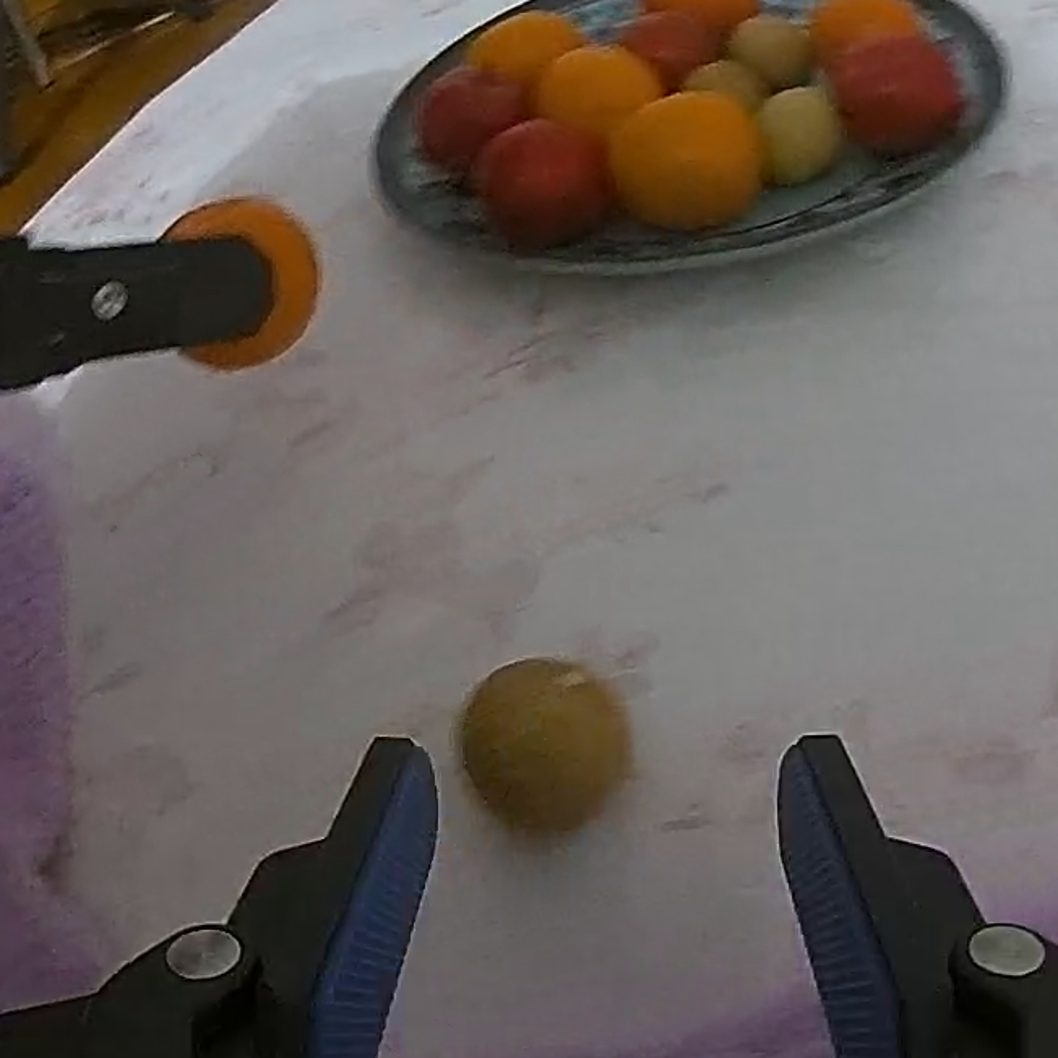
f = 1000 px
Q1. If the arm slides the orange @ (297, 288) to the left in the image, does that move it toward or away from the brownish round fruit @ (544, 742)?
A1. away from

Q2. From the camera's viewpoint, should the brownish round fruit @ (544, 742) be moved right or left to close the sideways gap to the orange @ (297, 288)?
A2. left

